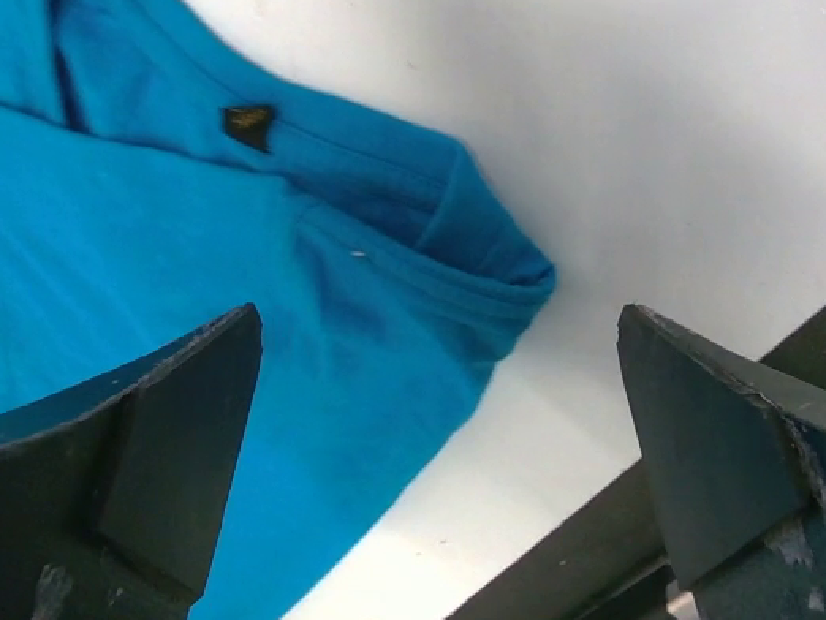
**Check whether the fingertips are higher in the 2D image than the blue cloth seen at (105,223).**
no

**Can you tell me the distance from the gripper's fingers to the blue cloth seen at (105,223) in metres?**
0.148 metres

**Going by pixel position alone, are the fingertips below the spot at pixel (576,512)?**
no

